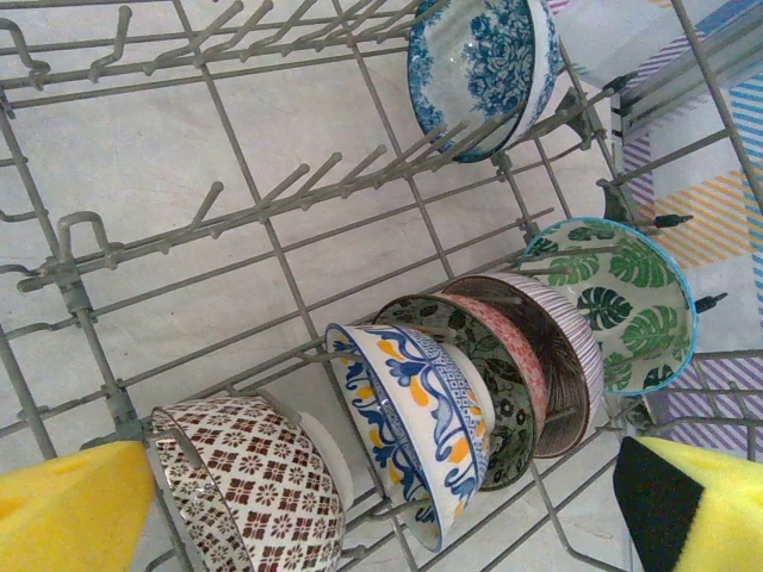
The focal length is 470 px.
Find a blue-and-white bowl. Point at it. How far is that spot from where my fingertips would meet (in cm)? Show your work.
Where the fingertips would meet: at (383, 464), depth ≈ 9.3 cm
Blue-and-white bowl: at (417, 414), depth ≈ 19.1 cm
Forward = object depth - fingertip depth = 19.1 - 9.3 = 9.8 cm
Right of the fingertips ≈ 1.6 cm
Down from the fingertips ≈ 1.6 cm
Total distance = √(forward² + right² + down²) = √(9.8² + 1.6² + 1.6²) = 10.1 cm
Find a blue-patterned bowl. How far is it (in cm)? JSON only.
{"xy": [483, 56], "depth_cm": 32.2}
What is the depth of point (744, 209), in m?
0.436
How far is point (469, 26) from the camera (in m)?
0.313
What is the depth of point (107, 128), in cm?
29.1
